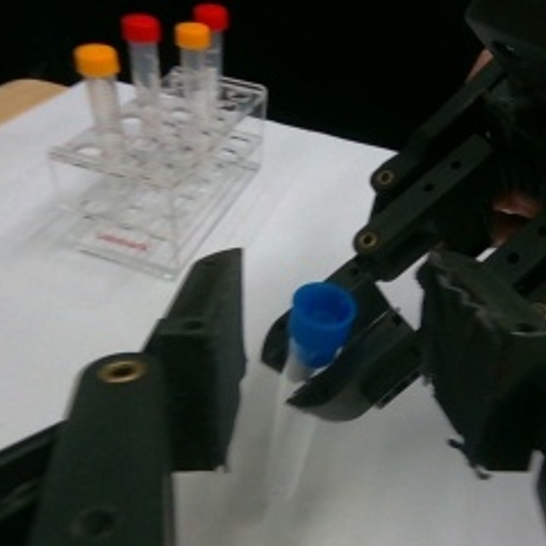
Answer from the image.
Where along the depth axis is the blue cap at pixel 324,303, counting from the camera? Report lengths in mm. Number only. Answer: 131
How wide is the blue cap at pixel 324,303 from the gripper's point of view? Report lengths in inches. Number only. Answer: 0.6
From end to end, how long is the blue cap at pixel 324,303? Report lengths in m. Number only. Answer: 0.022
